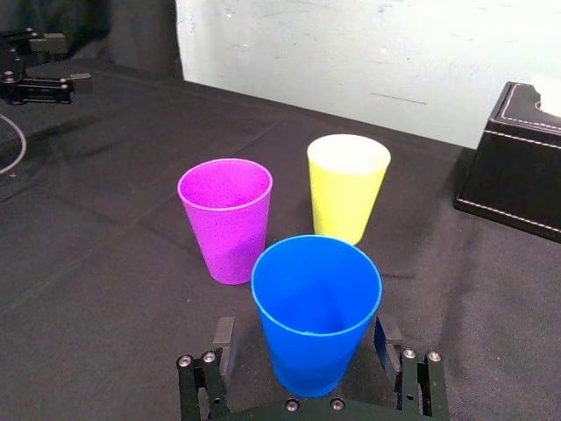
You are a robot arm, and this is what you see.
Question: Planning a pinch grasp on the blue cup: how wide is it (mm)? Return JSON.
Answer: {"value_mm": 60}

Question: how long is the blue cup actually, not in the image
Measure in mm. Return JSON.
Answer: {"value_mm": 85}

